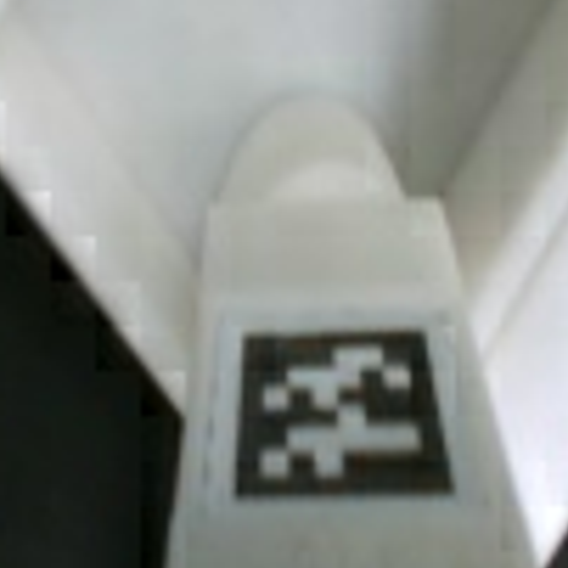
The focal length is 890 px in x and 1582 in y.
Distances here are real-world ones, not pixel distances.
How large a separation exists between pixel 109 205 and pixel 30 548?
0.042m

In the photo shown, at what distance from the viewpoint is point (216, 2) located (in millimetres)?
140

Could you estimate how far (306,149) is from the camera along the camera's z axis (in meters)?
0.137

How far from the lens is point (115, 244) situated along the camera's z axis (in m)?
0.130

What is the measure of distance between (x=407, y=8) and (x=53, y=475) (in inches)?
2.91

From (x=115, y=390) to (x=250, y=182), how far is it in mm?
33

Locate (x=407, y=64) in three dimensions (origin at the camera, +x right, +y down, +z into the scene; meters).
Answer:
(0.020, -0.020, 0.144)

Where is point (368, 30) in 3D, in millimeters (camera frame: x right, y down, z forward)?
(14, -23, 143)

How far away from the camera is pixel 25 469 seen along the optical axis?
15.1cm

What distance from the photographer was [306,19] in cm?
14.1

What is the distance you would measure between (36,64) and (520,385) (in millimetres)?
78

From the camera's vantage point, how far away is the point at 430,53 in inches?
5.67

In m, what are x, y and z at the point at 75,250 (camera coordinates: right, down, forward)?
(-0.028, -0.003, 0.121)

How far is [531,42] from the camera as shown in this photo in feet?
0.470

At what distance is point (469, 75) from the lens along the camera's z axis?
0.477 feet

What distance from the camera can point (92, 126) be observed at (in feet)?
0.462
